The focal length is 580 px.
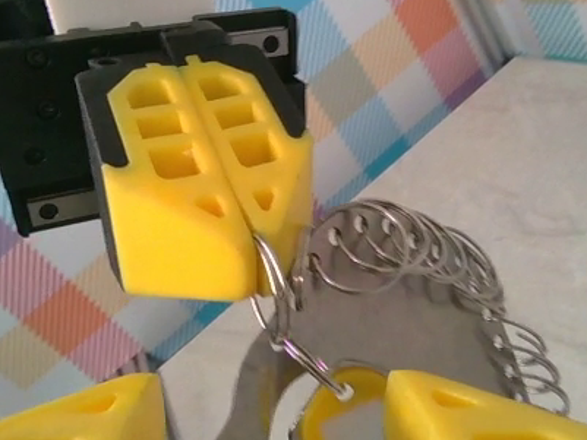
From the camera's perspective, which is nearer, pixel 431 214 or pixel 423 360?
pixel 423 360

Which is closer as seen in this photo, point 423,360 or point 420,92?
point 423,360

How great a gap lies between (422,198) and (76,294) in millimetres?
492

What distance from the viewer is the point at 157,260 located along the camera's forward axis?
0.127m

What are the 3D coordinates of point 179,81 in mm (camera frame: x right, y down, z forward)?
(-29, -36, 144)

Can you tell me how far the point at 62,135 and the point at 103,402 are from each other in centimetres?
10.7

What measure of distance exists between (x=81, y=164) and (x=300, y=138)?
7.6 centimetres

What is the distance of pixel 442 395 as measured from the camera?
0.276 feet

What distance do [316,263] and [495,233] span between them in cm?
54.8

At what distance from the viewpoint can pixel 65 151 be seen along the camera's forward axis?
0.169 m

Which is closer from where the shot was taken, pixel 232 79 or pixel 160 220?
pixel 160 220

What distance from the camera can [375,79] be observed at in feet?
2.866

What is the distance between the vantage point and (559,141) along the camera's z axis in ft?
2.266

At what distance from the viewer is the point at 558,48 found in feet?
2.706

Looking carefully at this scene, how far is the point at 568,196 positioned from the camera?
62.1 cm

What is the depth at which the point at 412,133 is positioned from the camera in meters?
0.933

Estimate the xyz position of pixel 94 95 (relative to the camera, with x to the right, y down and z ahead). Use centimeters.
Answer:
(-4.9, -3.1, 13.7)

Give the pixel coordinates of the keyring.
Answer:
[447,271]
